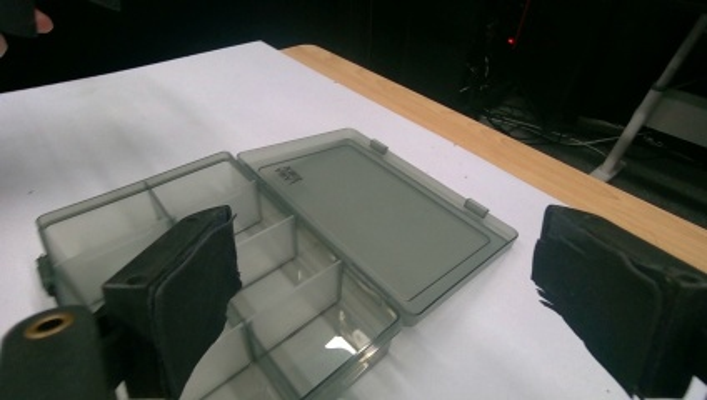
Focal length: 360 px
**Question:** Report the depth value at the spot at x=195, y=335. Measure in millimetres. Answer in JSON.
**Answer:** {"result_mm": 72}

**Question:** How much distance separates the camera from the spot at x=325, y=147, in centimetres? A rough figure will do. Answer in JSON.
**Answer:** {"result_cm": 36}

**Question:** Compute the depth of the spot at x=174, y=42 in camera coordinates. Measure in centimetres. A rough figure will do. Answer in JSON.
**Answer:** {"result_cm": 85}

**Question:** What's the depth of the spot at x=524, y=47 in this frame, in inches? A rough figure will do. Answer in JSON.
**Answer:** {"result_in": 69}

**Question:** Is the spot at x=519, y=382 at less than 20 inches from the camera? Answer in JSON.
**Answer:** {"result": true}

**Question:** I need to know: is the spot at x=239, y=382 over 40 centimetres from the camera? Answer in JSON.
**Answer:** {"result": false}

